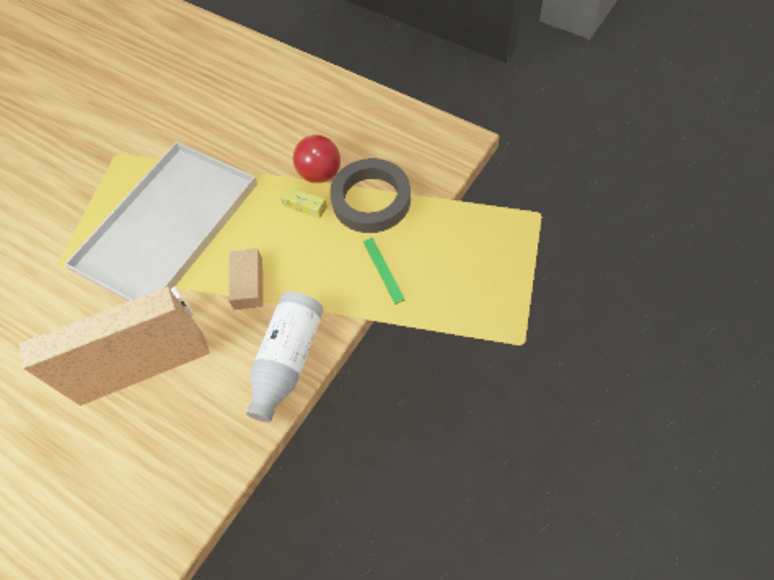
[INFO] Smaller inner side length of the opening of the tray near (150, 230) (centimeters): 14 centimetres
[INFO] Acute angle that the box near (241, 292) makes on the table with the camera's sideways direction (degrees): 84 degrees
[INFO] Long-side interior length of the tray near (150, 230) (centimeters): 23 centimetres
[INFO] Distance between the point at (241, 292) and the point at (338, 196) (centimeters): 19 centimetres
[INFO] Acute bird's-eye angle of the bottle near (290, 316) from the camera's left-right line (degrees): 74 degrees
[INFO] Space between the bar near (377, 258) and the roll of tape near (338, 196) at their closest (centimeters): 1 centimetre
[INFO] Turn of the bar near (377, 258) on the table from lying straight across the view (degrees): 66 degrees
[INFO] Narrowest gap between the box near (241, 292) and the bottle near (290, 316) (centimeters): 3 centimetres
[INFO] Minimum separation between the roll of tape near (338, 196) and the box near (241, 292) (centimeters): 12 centimetres
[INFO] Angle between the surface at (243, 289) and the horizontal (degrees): 1 degree
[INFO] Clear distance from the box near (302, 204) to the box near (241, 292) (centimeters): 9 centimetres
